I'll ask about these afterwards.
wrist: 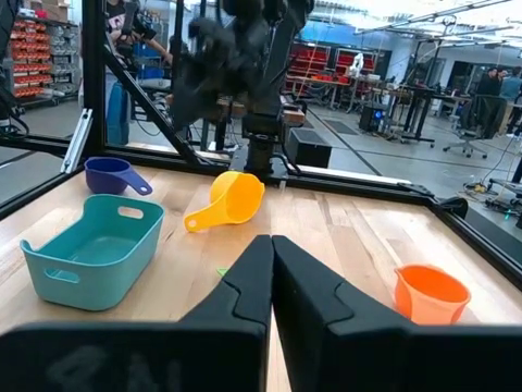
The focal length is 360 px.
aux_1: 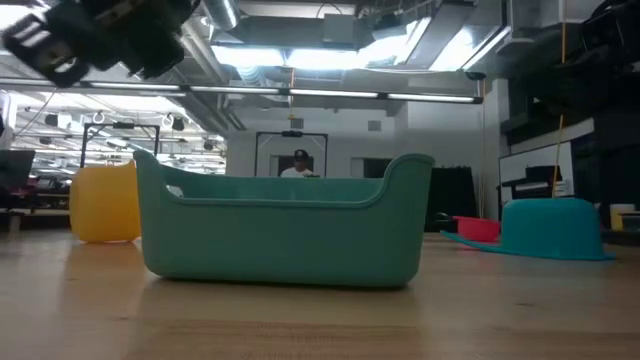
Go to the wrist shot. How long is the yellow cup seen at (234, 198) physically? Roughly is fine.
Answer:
Somewhere around 10 cm.
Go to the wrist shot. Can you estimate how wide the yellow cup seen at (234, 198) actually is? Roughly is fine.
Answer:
Best guess: 7 cm.
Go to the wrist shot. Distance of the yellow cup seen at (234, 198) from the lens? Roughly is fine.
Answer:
Looks like 53 cm.
